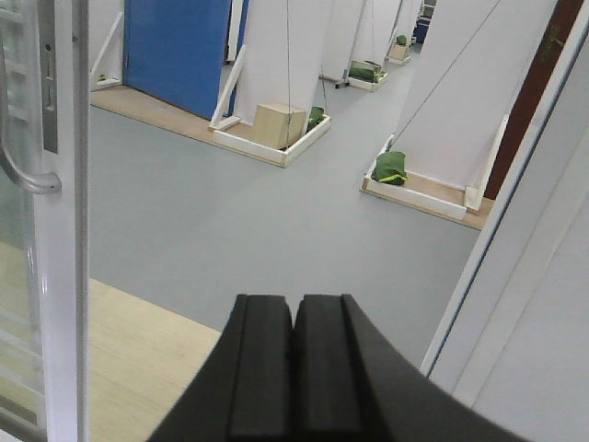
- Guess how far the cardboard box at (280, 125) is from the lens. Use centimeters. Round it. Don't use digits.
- Two hundred ninety centimetres
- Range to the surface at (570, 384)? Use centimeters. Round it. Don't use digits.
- Fifty-three centimetres
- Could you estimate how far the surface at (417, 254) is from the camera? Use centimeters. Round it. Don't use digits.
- Two hundred twenty-four centimetres
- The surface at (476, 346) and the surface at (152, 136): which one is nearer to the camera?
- The surface at (476, 346)
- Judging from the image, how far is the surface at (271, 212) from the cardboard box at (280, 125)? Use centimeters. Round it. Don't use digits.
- Eighty-one centimetres
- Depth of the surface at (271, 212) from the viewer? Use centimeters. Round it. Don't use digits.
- Two hundred thirty centimetres
